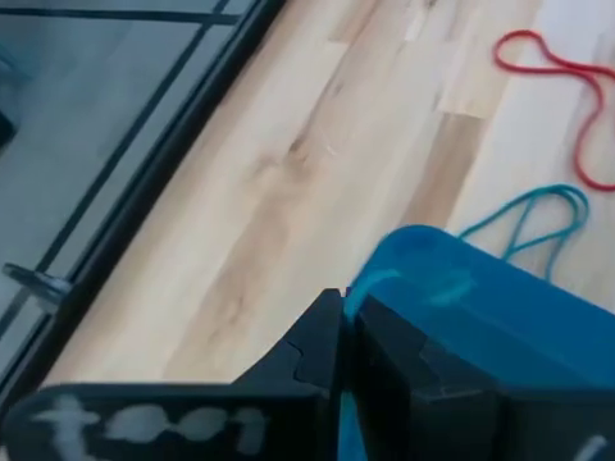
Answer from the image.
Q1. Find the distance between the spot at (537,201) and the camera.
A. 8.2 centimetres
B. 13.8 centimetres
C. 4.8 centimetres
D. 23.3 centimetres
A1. D. 23.3 centimetres

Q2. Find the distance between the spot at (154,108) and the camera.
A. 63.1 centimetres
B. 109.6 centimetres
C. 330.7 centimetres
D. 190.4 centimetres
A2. D. 190.4 centimetres

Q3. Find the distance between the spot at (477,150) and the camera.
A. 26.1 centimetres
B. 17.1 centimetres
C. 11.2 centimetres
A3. A. 26.1 centimetres

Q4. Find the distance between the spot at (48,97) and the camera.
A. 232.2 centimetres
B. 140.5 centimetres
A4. A. 232.2 centimetres

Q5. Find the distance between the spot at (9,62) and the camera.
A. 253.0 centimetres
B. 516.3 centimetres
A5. A. 253.0 centimetres

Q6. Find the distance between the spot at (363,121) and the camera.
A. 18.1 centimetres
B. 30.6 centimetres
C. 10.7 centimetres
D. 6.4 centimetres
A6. B. 30.6 centimetres

